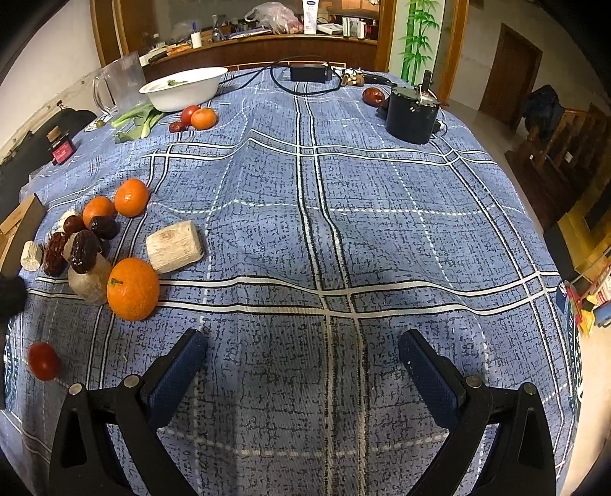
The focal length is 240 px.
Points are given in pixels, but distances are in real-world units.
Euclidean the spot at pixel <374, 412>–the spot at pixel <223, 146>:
0.244 m
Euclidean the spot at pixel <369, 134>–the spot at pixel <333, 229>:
0.155 m
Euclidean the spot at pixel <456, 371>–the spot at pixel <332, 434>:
0.062 m
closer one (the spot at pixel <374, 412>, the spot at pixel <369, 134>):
The spot at pixel <374, 412>
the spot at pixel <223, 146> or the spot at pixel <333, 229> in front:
The spot at pixel <333, 229>
